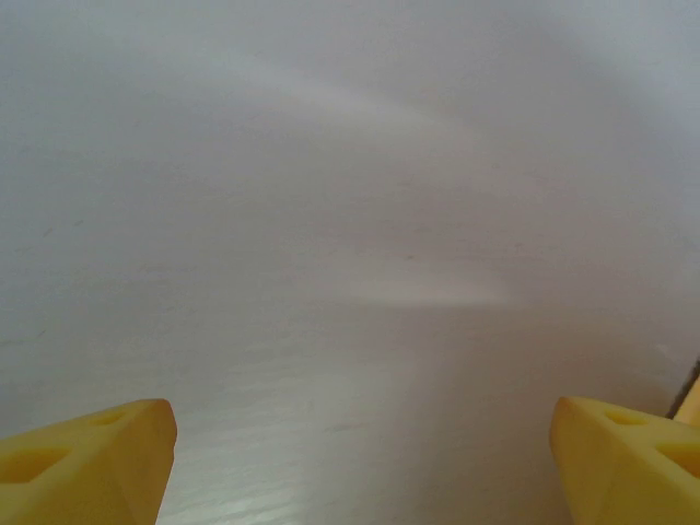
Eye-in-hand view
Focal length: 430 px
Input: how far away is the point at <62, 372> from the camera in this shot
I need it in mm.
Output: Approximately 104 mm
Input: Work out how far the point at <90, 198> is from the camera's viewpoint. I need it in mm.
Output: Approximately 109 mm
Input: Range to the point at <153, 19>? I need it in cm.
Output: Approximately 11.9 cm
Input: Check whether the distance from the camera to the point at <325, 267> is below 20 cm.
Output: Yes
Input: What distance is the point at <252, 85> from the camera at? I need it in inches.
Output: Approximately 5.2 in
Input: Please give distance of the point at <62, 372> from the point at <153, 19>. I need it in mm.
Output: Approximately 97 mm
